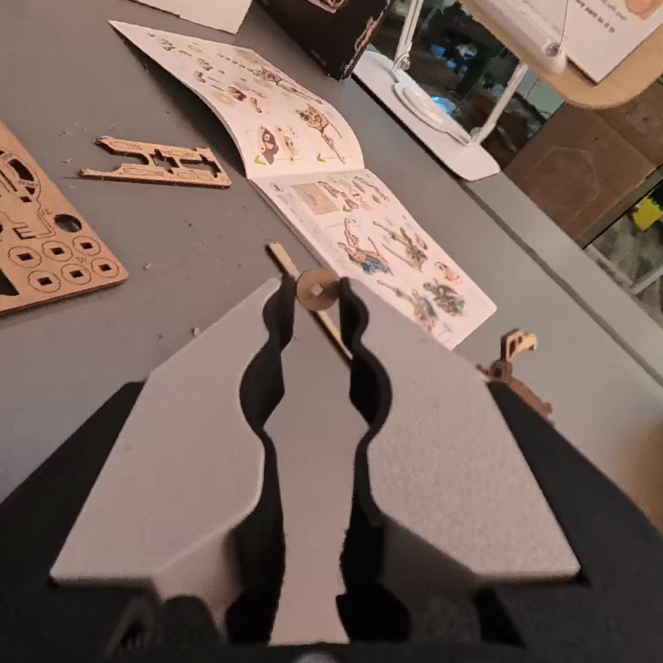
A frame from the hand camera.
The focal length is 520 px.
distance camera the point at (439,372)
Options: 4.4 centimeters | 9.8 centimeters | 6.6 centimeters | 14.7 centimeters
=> 9.8 centimeters
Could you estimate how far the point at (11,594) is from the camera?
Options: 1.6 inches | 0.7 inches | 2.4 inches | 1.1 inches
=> 2.4 inches
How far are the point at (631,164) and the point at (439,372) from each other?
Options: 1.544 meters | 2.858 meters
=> 2.858 meters
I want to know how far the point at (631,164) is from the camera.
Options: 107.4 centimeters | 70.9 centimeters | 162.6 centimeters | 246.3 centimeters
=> 246.3 centimeters
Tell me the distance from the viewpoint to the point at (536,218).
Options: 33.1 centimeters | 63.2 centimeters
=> 63.2 centimeters
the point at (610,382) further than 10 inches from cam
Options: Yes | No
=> Yes
